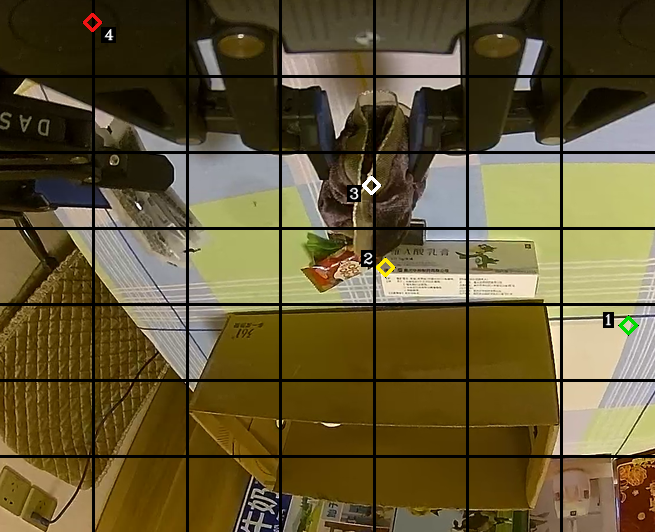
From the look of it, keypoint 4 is 5.1 cm from the camera.
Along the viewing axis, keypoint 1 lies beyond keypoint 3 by 22.9 cm.
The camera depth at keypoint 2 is 35.0 cm.
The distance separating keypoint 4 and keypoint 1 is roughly 46.6 cm.
